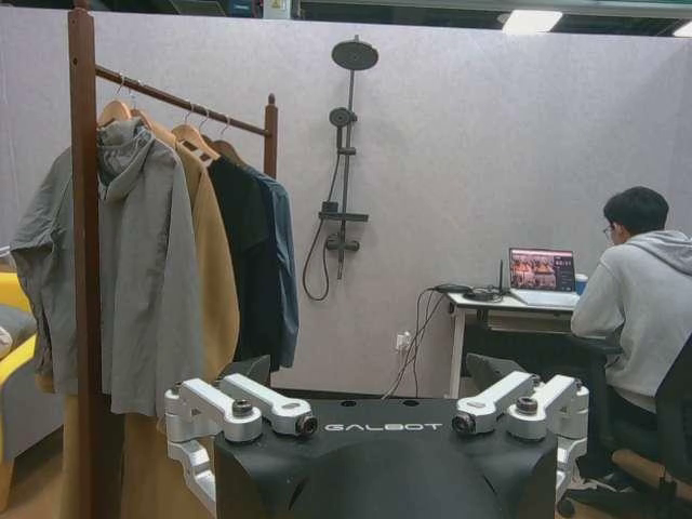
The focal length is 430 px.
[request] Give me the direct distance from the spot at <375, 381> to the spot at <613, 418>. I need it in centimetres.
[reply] Roughly 133.6 centimetres.
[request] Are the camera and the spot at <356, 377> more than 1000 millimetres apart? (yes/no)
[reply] Yes.
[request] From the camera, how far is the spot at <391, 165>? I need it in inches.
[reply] Roughly 95.9 inches.
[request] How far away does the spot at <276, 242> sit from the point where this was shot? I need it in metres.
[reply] Roughly 1.361 metres.
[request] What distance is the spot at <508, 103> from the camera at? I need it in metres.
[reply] Roughly 2.379 metres.
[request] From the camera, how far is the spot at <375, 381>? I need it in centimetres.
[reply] Roughly 257.1 centimetres.
